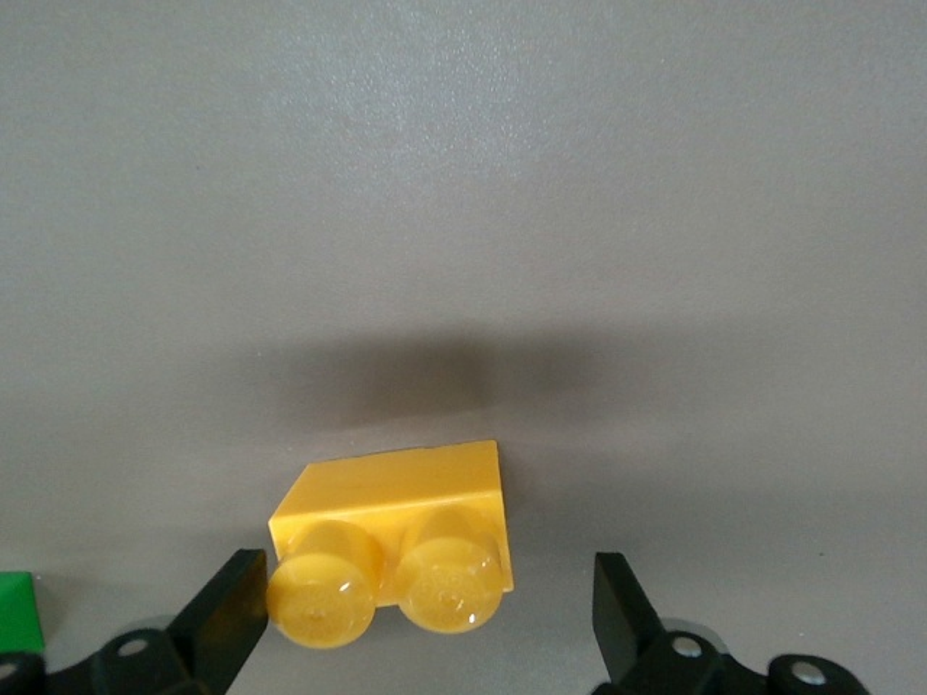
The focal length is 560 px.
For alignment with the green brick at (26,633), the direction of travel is left.
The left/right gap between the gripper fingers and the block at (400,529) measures 0.7 cm left.
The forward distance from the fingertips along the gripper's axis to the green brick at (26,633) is 2.2 cm.
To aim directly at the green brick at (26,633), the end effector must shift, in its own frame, down.
